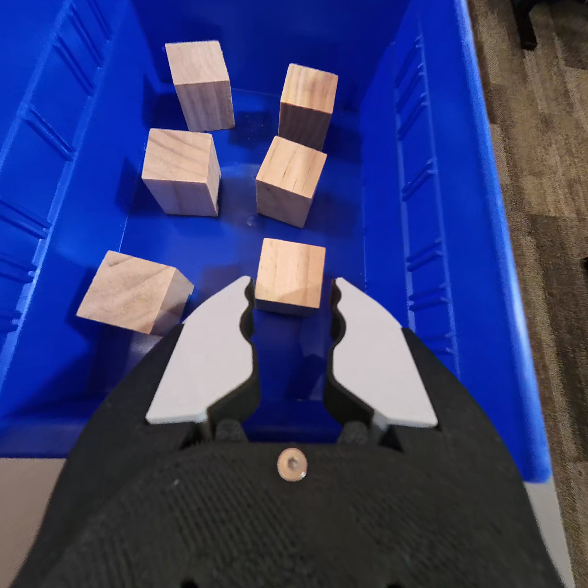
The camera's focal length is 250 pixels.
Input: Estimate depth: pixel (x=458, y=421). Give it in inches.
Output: 2.5 in
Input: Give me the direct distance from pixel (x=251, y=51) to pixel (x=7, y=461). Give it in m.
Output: 0.325 m
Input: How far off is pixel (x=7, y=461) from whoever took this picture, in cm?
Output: 14.2 cm
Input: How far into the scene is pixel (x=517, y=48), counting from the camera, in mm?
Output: 1415 mm
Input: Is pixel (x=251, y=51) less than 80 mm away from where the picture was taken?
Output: nope
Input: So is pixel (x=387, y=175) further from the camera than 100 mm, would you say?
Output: yep
